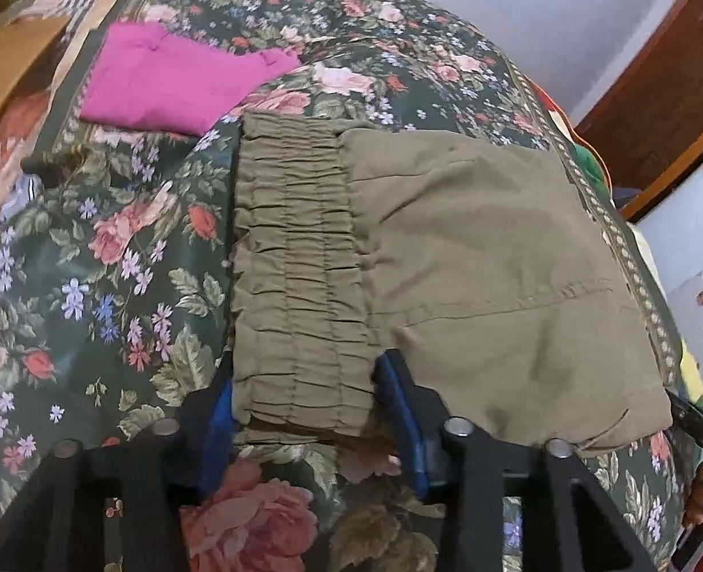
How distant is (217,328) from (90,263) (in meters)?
0.134

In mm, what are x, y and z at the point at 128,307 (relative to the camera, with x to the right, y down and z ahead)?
(-113, 12, 152)

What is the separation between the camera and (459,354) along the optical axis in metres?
0.129

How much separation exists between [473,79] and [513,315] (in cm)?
50.8

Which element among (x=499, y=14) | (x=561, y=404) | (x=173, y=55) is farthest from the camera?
(x=499, y=14)

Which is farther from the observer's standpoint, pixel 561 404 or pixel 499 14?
pixel 499 14

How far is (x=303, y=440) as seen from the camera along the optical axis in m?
0.119

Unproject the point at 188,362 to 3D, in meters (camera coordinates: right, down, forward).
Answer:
(-0.065, 0.031, 0.127)

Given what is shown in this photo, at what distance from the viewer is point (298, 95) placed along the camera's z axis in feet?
0.813

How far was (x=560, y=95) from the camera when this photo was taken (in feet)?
5.729

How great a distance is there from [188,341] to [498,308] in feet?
0.427

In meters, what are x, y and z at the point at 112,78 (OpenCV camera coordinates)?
(-0.236, -0.210, 0.246)

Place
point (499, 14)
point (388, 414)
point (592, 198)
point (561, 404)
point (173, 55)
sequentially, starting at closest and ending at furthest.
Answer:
point (388, 414) → point (561, 404) → point (173, 55) → point (592, 198) → point (499, 14)

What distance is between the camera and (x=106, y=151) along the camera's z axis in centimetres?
21.2

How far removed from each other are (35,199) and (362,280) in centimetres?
23.1

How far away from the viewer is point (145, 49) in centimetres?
27.3

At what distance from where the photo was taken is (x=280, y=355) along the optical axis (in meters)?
0.111

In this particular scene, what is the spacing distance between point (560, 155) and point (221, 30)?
0.526 m

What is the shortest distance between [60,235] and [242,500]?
21.4 cm

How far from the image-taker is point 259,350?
0.110m

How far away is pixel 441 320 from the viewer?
0.133 m

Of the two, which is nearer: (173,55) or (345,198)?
(345,198)

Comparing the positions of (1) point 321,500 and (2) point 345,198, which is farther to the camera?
(2) point 345,198
